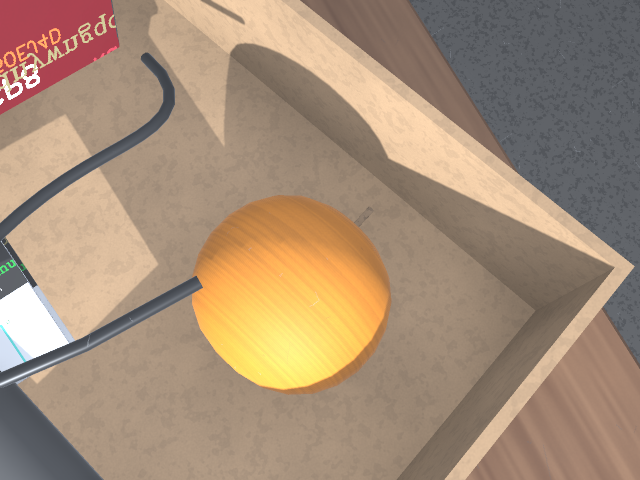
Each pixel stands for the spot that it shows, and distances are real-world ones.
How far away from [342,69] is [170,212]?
0.316 ft

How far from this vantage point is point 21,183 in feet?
0.911

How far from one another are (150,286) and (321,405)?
0.082m

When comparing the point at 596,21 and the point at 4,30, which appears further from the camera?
the point at 596,21

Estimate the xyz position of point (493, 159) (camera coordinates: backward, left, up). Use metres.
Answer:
(-0.206, -0.053, 0.025)

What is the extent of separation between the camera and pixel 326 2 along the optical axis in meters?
0.308

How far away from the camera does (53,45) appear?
8.40 inches

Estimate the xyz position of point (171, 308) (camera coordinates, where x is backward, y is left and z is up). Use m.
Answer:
(-0.264, 0.059, -0.027)

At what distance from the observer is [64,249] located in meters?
0.270

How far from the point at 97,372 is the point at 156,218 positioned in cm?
6.5

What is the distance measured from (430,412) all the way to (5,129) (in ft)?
0.693

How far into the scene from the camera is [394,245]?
0.272m

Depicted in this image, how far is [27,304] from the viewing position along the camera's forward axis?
0.203 meters

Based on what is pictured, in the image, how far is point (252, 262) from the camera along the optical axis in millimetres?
201

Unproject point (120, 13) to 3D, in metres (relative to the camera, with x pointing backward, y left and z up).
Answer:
(-0.301, 0.090, 0.102)

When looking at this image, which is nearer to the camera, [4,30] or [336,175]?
[4,30]

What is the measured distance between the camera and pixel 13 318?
202 millimetres

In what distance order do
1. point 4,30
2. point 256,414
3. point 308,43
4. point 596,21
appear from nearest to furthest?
point 4,30 < point 308,43 < point 256,414 < point 596,21

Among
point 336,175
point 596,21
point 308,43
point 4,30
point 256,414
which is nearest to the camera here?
point 4,30

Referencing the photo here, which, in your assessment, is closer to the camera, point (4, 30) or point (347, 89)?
point (4, 30)

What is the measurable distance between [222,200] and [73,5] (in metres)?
0.095

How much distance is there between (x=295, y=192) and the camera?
0.278m

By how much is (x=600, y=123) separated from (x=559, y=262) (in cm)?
117.7
